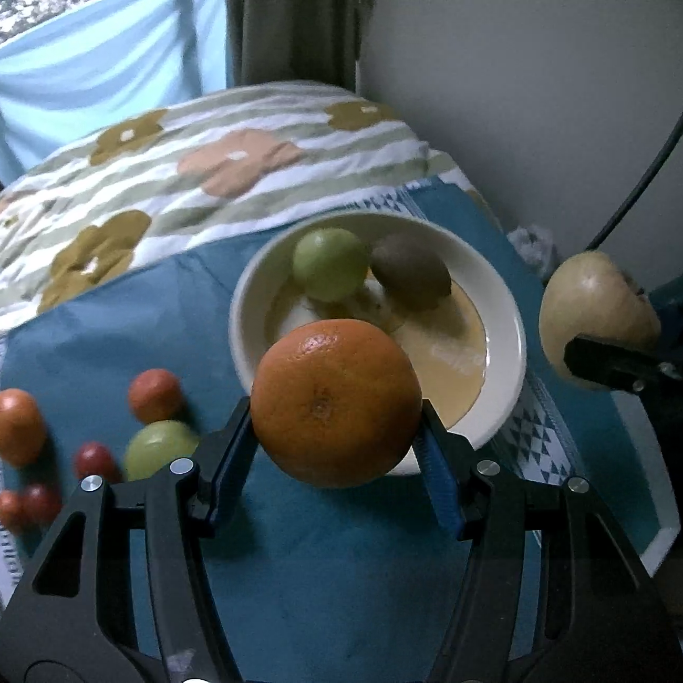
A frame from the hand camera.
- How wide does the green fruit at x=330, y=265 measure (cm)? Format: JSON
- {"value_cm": 5.3}
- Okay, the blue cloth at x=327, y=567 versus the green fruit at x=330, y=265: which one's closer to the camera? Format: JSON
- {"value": "blue cloth"}
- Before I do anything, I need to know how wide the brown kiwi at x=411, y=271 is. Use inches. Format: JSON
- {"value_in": 2.5}
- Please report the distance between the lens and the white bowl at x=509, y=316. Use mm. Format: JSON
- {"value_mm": 214}
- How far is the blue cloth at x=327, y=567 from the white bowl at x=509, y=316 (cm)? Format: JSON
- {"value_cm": 20.8}
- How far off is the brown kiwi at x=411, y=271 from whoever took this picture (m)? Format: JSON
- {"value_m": 0.221}
